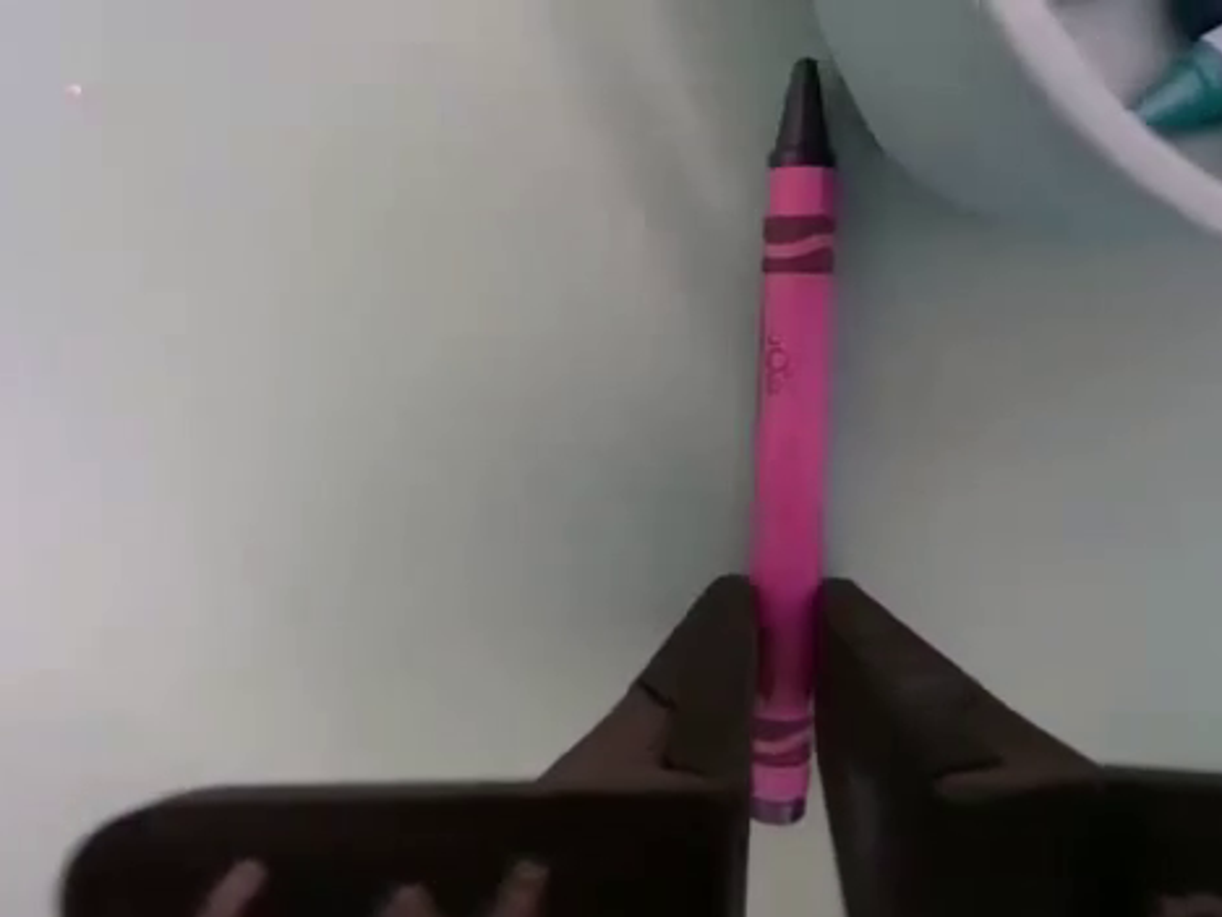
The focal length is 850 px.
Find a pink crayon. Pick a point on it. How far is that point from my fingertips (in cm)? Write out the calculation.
Where the fingertips would meet: pixel (778, 620), depth ≈ 10.9 cm
Pink crayon: pixel (800, 225), depth ≈ 9.1 cm
Forward = object depth - fingertip depth = 9.1 - 10.9 = -1.8 cm
Right of the fingertips ≈ 0.1 cm
Down from the fingertips ≈ -4.5 cm
Total distance = √(forward² + right² + down²) = √((-1.8)² + 0.1² + (-4.5)²) = 4.8 cm
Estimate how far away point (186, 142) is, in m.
0.089
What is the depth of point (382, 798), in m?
0.036
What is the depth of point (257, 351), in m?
0.093
